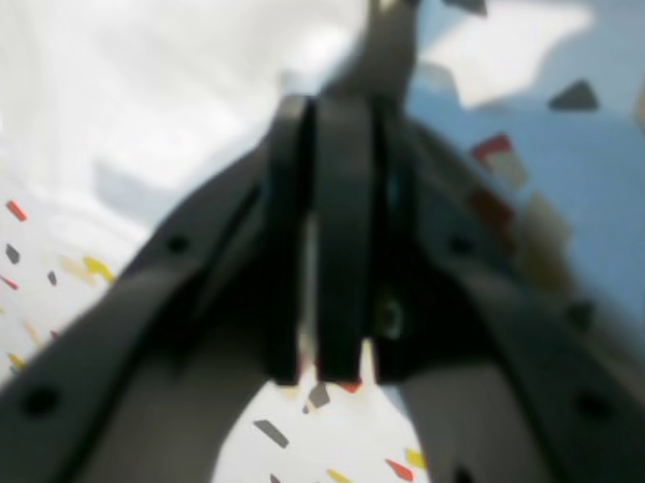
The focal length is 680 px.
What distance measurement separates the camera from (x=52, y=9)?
0.480 ft

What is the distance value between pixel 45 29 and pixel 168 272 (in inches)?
3.84

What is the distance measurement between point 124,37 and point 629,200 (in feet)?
0.335

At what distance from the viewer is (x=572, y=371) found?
0.070 meters

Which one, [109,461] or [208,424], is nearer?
[109,461]

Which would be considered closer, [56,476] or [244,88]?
[56,476]

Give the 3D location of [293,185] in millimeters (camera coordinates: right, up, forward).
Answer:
(-4, 8, 96)

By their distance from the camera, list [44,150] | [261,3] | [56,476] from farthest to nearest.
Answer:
[44,150] > [261,3] > [56,476]

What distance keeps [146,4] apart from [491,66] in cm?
7.1

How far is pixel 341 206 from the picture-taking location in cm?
9.1

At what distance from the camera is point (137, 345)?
7.2cm

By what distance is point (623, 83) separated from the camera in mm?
88

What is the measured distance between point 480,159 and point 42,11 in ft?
0.343

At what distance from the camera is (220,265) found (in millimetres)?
87

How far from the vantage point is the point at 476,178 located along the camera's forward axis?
11.1cm

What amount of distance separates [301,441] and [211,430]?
0.110 metres

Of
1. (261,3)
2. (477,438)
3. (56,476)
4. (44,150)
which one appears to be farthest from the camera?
(44,150)

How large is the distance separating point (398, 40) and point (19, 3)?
0.319ft

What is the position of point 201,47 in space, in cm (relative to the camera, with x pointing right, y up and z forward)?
(-2.3, 3.7, 12.7)

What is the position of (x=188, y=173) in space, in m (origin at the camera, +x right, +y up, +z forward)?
(-0.030, 0.016, 0.153)

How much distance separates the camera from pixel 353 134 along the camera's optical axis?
0.099 meters

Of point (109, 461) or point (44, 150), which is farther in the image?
point (44, 150)

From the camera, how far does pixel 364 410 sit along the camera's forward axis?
0.170 m
